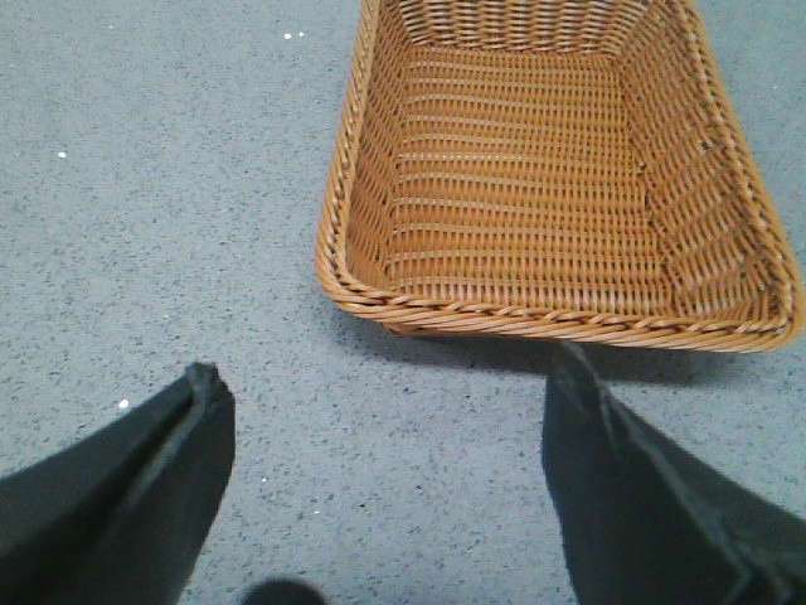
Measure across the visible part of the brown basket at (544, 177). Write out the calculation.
Real size ≈ 24.0 cm
Opposite edges: (334, 156), (759, 178)
Apparent size = √((759 − 334)² + (178 − 156)²) = 426 px
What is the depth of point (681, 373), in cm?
34.6
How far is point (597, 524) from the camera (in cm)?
9.1
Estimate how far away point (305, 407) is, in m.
0.323
